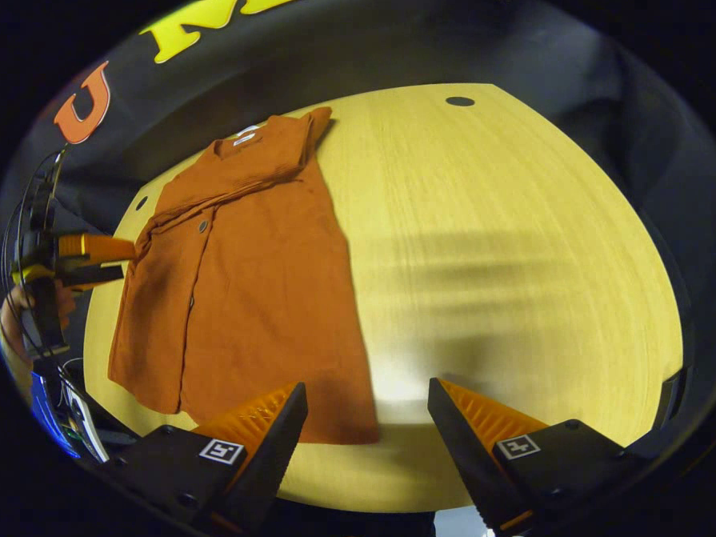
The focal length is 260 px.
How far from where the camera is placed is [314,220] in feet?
0.92

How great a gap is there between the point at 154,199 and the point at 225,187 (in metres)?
0.38

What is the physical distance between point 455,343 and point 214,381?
0.782 ft

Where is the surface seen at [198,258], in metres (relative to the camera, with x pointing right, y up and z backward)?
(-0.216, 0.018, -0.301)

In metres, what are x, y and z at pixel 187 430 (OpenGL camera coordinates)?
(-0.204, -0.210, -0.191)

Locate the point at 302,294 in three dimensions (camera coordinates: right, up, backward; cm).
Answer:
(-5.2, -2.8, -23.9)

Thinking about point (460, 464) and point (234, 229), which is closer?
point (460, 464)

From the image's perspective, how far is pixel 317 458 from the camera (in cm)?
16.2

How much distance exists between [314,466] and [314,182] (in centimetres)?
35.8

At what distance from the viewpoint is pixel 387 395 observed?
180 millimetres

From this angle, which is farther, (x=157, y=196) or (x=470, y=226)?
(x=157, y=196)

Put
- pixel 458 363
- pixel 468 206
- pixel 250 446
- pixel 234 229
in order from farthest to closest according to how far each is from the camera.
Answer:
pixel 234 229 > pixel 468 206 > pixel 458 363 > pixel 250 446

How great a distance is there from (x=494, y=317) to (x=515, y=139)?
30.6 cm

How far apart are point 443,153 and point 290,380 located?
0.35 m

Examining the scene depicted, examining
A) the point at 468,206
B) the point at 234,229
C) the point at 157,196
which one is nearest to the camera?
the point at 468,206

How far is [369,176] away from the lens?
1.008ft

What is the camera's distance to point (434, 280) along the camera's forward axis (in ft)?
0.71

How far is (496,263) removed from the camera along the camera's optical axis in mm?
208

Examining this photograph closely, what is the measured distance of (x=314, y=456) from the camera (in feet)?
0.54

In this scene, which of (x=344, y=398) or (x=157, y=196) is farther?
(x=157, y=196)

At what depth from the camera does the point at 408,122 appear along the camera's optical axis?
35.9cm

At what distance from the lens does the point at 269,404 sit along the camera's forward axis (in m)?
0.11

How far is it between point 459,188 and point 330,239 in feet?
0.52
